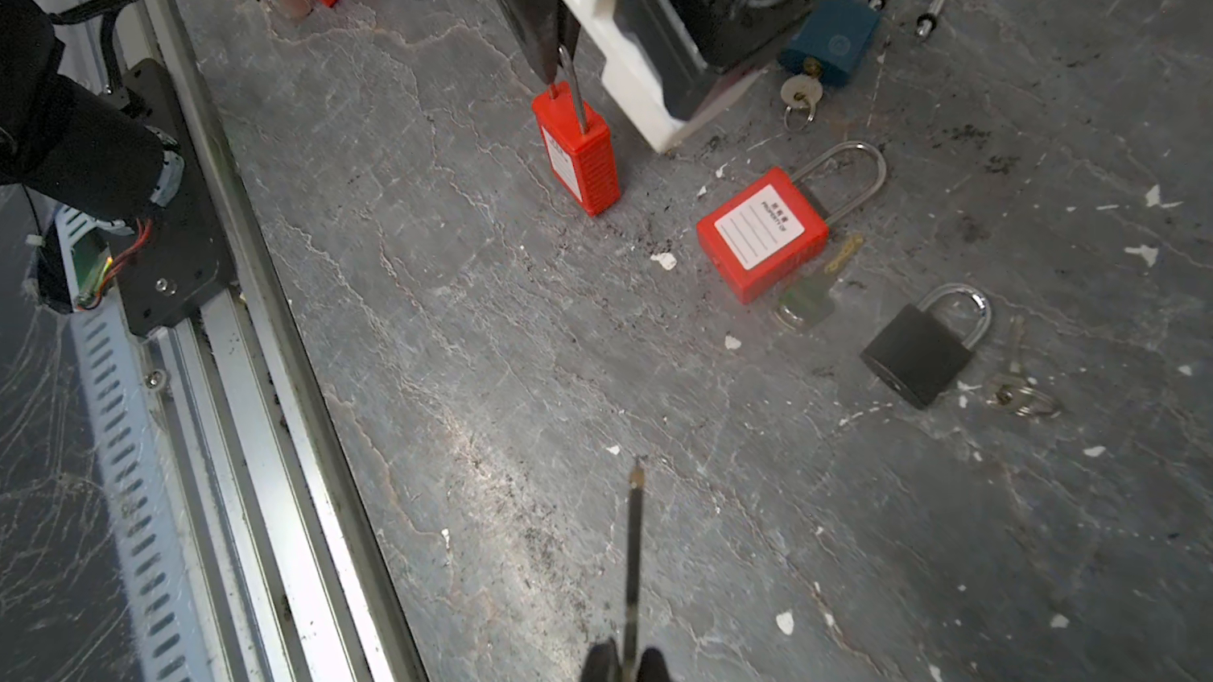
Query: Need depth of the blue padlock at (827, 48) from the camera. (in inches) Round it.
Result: Depth: 10 in.
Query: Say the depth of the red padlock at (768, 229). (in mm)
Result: It's 240 mm away.
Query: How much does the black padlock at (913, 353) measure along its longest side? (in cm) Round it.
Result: Looks like 6 cm.
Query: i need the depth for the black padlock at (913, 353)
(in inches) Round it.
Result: It's roughly 9 in from the lens.
